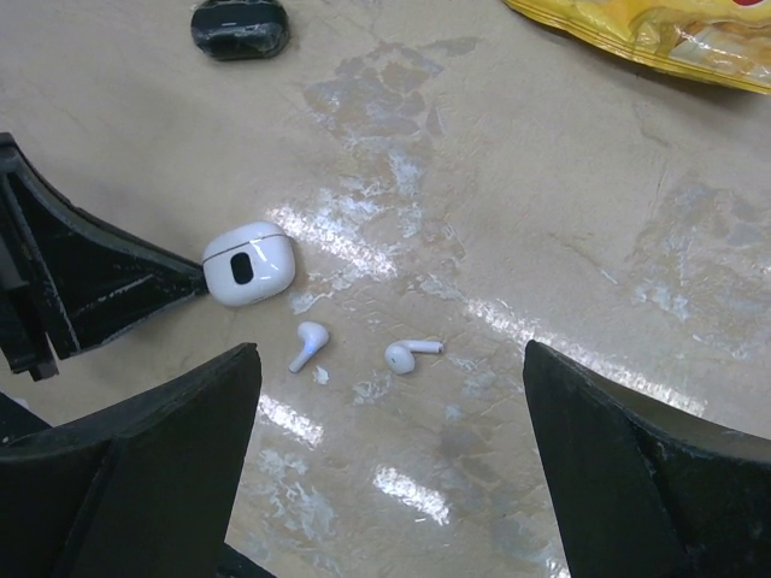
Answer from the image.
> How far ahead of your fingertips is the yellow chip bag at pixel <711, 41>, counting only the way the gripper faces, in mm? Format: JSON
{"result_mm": 165}
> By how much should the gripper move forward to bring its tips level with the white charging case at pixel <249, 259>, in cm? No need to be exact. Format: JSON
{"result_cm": 11}
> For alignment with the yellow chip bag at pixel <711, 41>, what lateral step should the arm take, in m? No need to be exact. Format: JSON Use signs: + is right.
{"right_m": 0.16}
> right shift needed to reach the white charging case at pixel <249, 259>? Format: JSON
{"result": false}
